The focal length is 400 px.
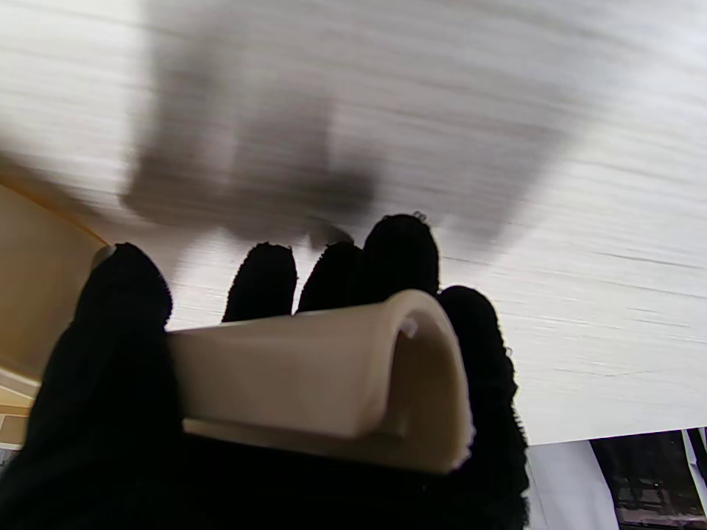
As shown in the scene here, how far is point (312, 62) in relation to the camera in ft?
0.257

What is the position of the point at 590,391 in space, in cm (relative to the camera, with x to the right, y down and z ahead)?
(16.1, 8.7, 29.2)

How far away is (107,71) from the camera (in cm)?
7.9

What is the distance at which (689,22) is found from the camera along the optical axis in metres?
0.074

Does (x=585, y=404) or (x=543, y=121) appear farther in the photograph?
(x=585, y=404)

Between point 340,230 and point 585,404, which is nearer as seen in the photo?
point 340,230

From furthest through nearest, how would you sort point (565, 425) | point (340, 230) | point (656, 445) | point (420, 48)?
point (656, 445) → point (565, 425) → point (340, 230) → point (420, 48)

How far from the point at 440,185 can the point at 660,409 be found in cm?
33.4

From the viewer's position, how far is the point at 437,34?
0.075 metres

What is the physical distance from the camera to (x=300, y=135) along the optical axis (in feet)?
0.308

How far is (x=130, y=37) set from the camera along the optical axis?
73mm

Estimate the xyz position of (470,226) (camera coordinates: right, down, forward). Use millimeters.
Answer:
(34, -11, 125)

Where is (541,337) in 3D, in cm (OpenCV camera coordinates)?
(8.9, 3.5, 20.4)

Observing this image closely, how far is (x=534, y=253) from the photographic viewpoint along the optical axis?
138mm

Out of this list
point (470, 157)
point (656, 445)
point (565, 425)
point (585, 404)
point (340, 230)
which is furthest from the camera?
point (656, 445)

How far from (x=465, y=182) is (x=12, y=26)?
10.4cm

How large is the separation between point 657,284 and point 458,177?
98 mm

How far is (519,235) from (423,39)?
73 mm

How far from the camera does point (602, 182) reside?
0.354 ft

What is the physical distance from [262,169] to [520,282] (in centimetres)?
10.4

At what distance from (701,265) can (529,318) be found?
0.197 ft

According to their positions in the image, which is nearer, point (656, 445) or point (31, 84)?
point (31, 84)

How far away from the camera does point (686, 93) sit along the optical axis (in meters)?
0.086
